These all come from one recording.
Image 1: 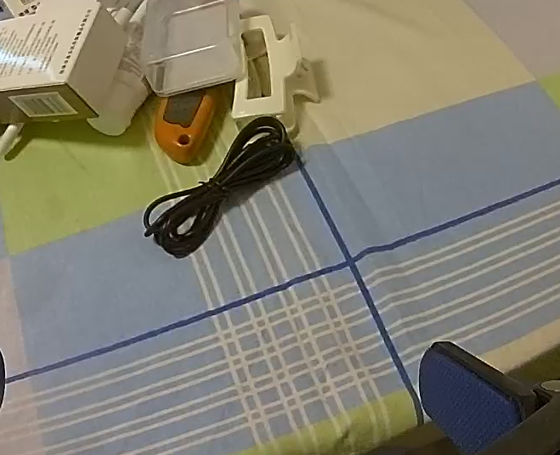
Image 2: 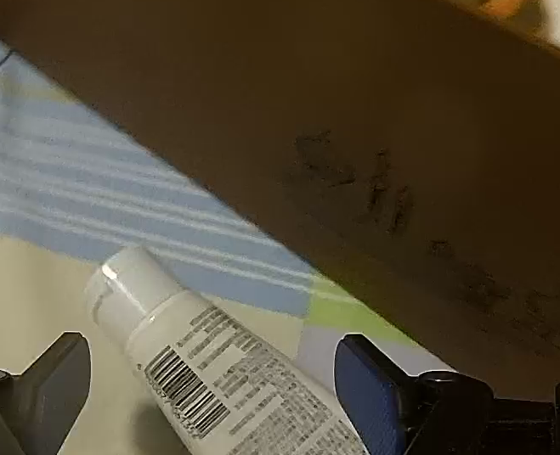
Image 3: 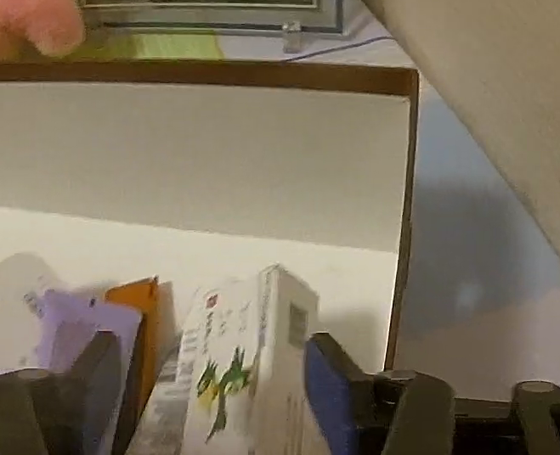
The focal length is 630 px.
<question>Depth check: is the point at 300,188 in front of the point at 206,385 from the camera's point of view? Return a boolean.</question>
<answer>false</answer>
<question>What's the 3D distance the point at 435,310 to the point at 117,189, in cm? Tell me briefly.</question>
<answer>About 17.4 centimeters apart.</answer>
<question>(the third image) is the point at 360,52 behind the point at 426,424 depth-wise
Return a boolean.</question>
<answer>true</answer>
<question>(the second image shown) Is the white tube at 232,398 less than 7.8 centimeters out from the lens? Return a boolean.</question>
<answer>false</answer>
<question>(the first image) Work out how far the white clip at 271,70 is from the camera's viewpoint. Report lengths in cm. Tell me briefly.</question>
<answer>Roughly 37.2 centimeters.</answer>
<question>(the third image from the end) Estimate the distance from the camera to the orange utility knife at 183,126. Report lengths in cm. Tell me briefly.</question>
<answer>Looks like 36.4 centimeters.</answer>
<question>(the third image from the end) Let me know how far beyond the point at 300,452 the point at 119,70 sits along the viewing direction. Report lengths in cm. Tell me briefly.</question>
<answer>Close to 8.2 centimeters.</answer>
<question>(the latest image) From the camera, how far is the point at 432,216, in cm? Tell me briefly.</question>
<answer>34.0 centimeters or so.</answer>
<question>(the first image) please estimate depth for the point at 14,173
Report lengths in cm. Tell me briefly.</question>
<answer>Roughly 37.3 centimeters.</answer>
